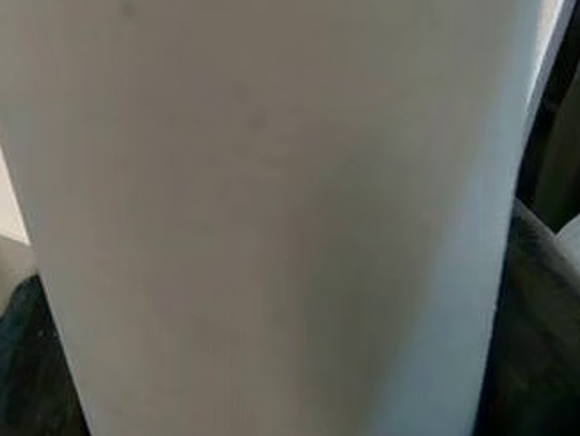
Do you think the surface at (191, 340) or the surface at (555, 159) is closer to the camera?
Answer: The surface at (191, 340).
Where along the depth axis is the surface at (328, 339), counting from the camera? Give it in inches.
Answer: 2 in.
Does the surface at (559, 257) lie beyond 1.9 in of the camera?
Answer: Yes.
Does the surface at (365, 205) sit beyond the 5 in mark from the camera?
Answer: No.
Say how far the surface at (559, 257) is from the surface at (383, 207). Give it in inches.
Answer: 1 in.
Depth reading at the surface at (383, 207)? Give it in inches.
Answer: 2 in.
